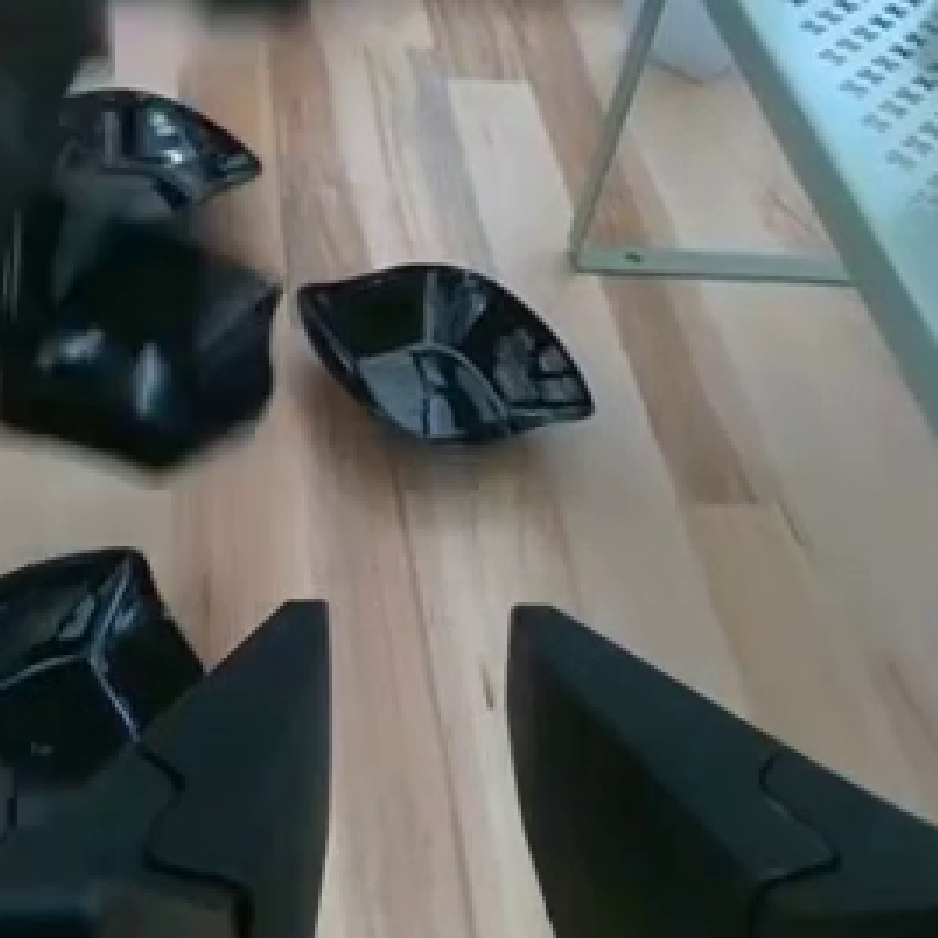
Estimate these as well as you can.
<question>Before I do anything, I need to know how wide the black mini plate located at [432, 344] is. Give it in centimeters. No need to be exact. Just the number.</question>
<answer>8</answer>
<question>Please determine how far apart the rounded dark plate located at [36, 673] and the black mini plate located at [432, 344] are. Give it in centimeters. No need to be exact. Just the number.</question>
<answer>19</answer>
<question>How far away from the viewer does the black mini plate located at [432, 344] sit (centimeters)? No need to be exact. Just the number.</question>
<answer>41</answer>
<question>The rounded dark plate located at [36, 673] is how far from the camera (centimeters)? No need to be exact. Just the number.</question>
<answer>31</answer>
